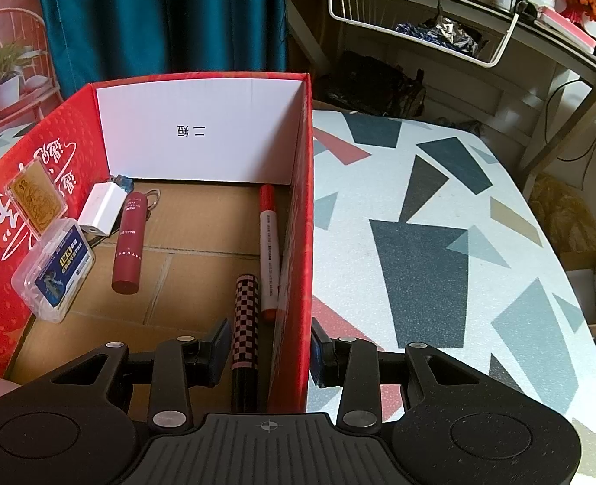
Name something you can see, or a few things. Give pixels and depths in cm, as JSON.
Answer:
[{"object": "red marker", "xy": [269, 249], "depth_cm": 27.1}, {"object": "box", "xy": [194, 136], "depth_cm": 30.2}, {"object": "white charger", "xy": [102, 209], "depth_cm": 26.5}, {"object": "teal curtain", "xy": [159, 11], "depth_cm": 40.2}, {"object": "dark red tube", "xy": [130, 245], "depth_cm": 25.8}, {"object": "checkered pen", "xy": [247, 318], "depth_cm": 22.2}]

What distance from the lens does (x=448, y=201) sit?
37.7 centimetres

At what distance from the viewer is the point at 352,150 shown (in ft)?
1.437

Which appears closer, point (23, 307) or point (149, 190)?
point (23, 307)

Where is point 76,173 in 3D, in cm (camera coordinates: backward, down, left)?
(-26.0, -7.0, 21.5)

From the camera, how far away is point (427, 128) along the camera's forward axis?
20.77 inches

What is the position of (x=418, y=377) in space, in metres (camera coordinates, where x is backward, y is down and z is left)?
(-0.071, 0.033, -0.030)

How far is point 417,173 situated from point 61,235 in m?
0.415

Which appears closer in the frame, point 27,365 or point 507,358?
point 27,365

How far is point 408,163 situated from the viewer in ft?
1.411

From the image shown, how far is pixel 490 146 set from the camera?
3.301 ft

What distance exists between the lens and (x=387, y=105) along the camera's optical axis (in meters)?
0.897

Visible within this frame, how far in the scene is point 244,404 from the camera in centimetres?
17.4

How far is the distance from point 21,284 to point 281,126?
264mm

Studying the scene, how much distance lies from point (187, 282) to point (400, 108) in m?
0.900

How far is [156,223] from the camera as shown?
0.975ft

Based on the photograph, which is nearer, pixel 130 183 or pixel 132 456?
pixel 132 456

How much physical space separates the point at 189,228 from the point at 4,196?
0.175 m
